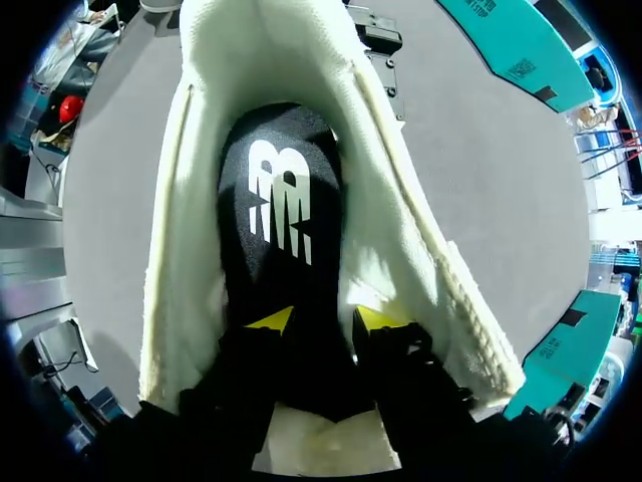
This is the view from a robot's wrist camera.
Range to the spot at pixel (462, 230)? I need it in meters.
~0.146 meters
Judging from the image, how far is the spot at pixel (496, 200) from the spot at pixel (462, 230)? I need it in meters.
~0.057 meters
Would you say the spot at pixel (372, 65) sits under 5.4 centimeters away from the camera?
no
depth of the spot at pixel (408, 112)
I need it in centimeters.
~14.4 centimeters
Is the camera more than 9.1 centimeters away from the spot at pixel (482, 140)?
yes
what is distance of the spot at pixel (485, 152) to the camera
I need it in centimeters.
~15.0 centimeters
